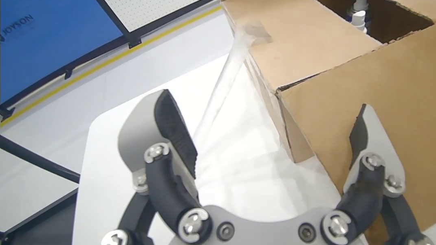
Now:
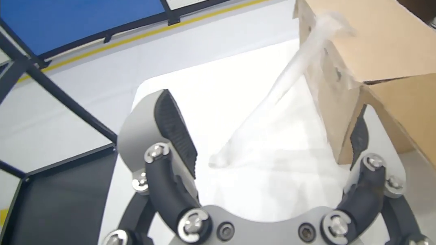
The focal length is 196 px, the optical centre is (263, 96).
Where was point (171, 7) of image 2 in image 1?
[129, 30]
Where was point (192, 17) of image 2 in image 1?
[153, 35]
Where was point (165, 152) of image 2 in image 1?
on the gripper
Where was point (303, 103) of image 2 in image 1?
[256, 109]
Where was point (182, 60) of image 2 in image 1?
[151, 82]
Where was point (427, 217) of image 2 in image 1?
hidden
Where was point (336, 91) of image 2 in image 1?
[267, 97]
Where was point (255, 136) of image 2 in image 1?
[212, 152]
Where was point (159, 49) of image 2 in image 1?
[124, 74]
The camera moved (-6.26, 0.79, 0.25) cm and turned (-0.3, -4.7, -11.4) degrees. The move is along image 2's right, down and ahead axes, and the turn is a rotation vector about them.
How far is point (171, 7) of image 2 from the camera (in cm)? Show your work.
Match in image 1: (129, 30)
Lens distortion: too large to triangulate
Estimated depth: about 201.7 cm
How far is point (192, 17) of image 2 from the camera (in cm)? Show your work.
Match in image 1: (153, 35)
Lens distortion: small
With the camera's turn undone = (153, 35) rotated by (0.3, 4.7, 11.4) degrees = (187, 18)
Parallax in x = 187 - 192 = -5 px, too small to triangulate
Estimated depth: about 209.4 cm
